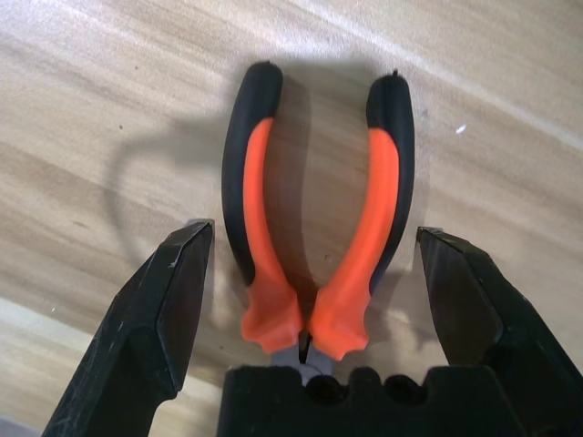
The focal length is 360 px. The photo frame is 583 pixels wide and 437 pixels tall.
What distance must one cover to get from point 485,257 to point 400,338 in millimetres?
49

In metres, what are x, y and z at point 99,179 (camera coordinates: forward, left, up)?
(0.123, 0.063, 0.012)

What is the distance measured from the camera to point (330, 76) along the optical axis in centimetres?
11.2

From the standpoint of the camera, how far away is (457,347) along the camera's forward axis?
3.77 inches

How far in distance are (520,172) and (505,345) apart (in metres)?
0.06

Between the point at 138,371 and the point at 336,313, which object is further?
the point at 336,313

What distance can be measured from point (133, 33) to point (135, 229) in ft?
0.21

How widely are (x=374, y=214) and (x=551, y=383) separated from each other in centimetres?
5.7

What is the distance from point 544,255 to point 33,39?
181mm

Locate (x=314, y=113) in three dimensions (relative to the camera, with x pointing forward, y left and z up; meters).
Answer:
(0.115, -0.009, 0.033)

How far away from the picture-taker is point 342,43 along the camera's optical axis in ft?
0.36

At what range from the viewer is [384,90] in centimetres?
10.4

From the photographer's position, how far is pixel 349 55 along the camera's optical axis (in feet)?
0.36

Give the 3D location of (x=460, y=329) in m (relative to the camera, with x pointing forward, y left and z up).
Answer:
(0.095, -0.046, -0.030)

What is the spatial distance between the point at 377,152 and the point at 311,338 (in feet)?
0.20

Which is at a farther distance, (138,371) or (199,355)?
(199,355)

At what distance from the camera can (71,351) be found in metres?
0.14

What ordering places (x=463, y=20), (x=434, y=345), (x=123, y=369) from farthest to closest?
(x=434, y=345) > (x=463, y=20) > (x=123, y=369)

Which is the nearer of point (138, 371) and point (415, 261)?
point (138, 371)

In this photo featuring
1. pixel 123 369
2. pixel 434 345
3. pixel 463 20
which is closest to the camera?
pixel 123 369

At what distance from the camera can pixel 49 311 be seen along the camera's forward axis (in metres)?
0.14

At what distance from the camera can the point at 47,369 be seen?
0.459ft

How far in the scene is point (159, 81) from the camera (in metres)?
0.12
